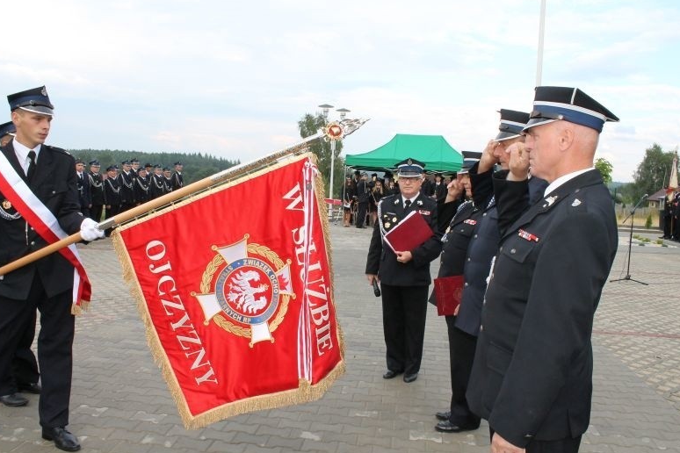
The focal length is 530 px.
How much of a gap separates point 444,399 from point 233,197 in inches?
108

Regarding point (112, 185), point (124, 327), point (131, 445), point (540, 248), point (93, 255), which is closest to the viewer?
point (540, 248)

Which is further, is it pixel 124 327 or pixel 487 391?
pixel 124 327

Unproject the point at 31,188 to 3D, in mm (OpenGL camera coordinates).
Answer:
(-2073, 257, -3583)

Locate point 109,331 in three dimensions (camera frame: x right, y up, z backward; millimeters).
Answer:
(-2732, -1244, -6315)

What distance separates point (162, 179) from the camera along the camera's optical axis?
2115 centimetres

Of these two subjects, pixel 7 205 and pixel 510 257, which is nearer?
pixel 510 257

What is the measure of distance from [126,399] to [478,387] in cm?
325

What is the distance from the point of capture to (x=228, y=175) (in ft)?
10.2

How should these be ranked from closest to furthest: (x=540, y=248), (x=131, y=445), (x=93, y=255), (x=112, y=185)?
(x=540, y=248) → (x=131, y=445) → (x=93, y=255) → (x=112, y=185)

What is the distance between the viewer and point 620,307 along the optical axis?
8784mm

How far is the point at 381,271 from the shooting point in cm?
510

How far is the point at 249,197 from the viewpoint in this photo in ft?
10.3

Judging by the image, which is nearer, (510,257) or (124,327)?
(510,257)

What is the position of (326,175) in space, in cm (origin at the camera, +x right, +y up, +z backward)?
(-139, 524, -5446)

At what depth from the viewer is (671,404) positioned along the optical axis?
15.5 feet

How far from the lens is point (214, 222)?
3108 mm

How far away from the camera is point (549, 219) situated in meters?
1.97

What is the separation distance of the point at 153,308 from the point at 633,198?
240 feet

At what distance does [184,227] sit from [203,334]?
635 mm

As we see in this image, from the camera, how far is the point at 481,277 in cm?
369

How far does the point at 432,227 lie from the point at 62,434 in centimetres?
336

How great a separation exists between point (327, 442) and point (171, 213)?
196 centimetres
